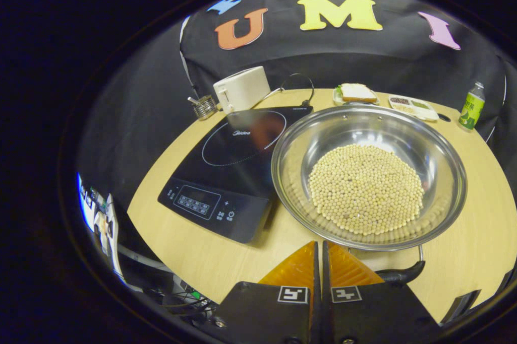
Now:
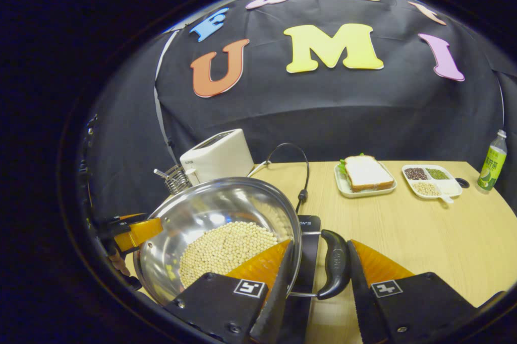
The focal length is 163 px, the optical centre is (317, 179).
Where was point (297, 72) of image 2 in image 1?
[308, 29]
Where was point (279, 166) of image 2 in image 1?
[290, 91]
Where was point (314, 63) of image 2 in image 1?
[323, 24]
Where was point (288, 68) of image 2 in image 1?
[301, 27]
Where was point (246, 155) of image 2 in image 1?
[264, 83]
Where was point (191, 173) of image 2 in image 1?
[221, 93]
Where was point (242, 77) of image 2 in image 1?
[263, 33]
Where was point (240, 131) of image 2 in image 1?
[261, 67]
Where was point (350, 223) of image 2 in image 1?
hidden
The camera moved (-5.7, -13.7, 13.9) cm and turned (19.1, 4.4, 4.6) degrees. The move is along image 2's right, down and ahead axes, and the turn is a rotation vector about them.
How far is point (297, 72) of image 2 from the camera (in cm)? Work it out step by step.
Match in image 1: (308, 29)
Lens distortion: too large to triangulate
Estimated depth ≈ 47.1 cm
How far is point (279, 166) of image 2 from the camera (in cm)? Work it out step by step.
Match in image 1: (290, 91)
Lens distortion: too large to triangulate
Estimated depth ≈ 53.3 cm
